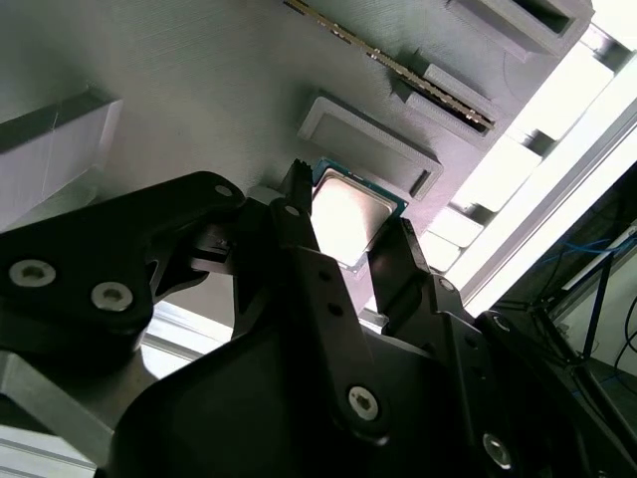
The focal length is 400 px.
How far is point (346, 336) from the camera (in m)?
0.076
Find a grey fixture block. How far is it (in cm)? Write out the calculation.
Pixel: (368, 148)
Endpoints: (307, 113), (431, 186)
Span in the image = sqrt((431 - 307)^2 + (186 - 113)^2) = 144 px
Real span ≈ 5.8 cm
Distance = focal length * real span / span in the image = 400 * 5.8 / 144 = 16.1 cm
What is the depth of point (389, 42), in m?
0.144
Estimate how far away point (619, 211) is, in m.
1.088
